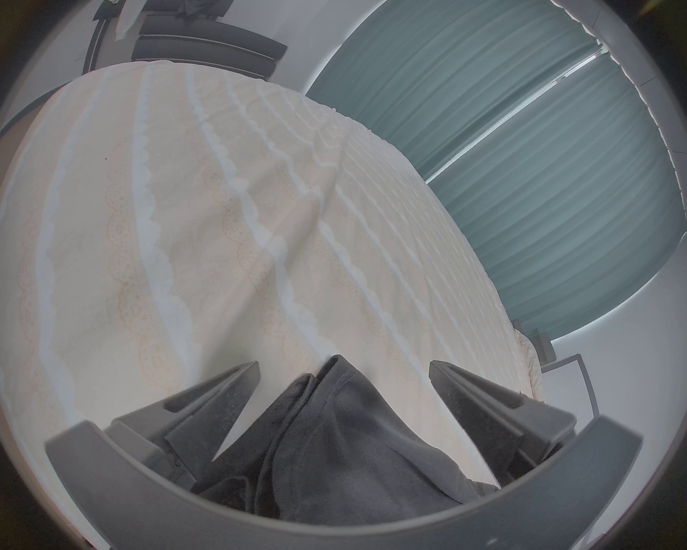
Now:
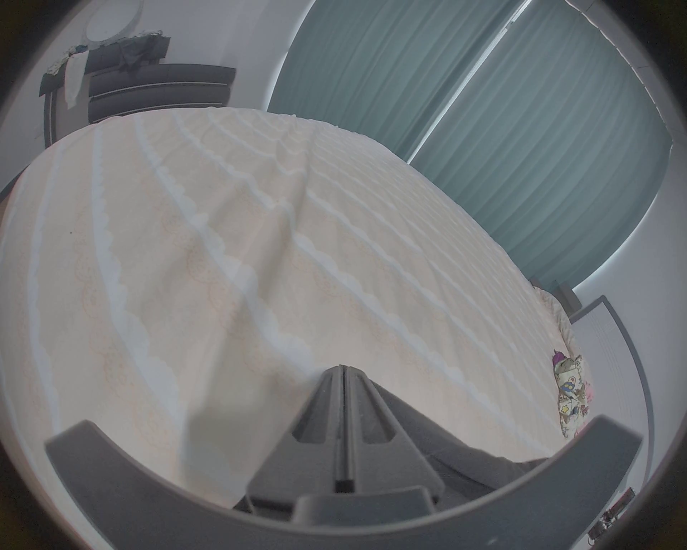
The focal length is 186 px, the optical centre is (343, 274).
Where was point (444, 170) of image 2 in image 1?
[457, 200]
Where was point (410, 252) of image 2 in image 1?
[412, 265]
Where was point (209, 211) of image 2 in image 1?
[248, 179]
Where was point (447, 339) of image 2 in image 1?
[427, 349]
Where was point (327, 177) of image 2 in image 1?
[354, 177]
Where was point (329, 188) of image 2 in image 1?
[353, 188]
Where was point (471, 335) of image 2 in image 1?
[448, 352]
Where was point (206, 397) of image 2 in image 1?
[219, 344]
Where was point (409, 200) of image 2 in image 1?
[420, 218]
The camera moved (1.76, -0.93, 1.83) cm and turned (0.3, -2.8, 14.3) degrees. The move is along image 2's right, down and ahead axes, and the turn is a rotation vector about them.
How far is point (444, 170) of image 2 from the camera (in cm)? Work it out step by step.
Same point in image 1: (457, 200)
Lens distortion: too large to triangulate
Estimated depth ≈ 116.5 cm
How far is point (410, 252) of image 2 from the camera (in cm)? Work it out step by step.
Same point in image 1: (412, 265)
Lens distortion: small
Corrected for the turn = (412, 265) rotated by (-0.3, 2.8, -14.3) degrees = (418, 248)
Disparity in x = 418 − 410 = 8 px, too small to triangulate
Estimated depth ≈ 26.2 cm
